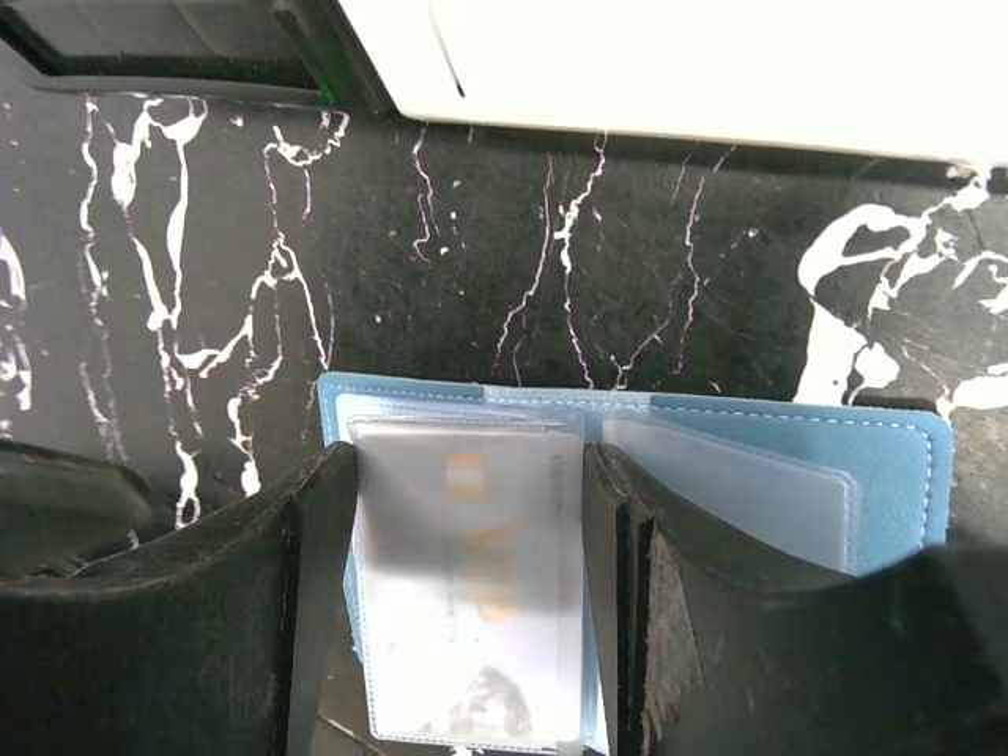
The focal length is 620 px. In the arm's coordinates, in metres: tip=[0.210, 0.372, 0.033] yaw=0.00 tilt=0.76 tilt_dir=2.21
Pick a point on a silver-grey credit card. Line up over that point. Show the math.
Silver-grey credit card: at (470, 563)
Spot straight below the gripper: (471, 453)
Gap right in the image ≈ 0.003 m
Gap up in the image ≈ -0.026 m
Image right, in the arm's axes = (cos(yaw), sin(yaw)) = (cos(0.00), sin(0.00)) = (1.000, 0.000)
Image up, in the arm's axes = (-sin(yaw), cos(yaw)) = (0.000, 1.000)
Move = gap right × image right + gap up × image up = 0.003 × (1.000, 0.000) + (-0.026) × (0.000, 1.000) = (0.003, -0.026) m
New position = tip + move = (0.210, 0.372) + (0.003, -0.026) = (0.213, 0.346) m
Length of the move = √(0.003² + (-0.026)²) = 0.026 m
Lined up already (within 0.02 m)? 0.026 ≥ 0.02, so no
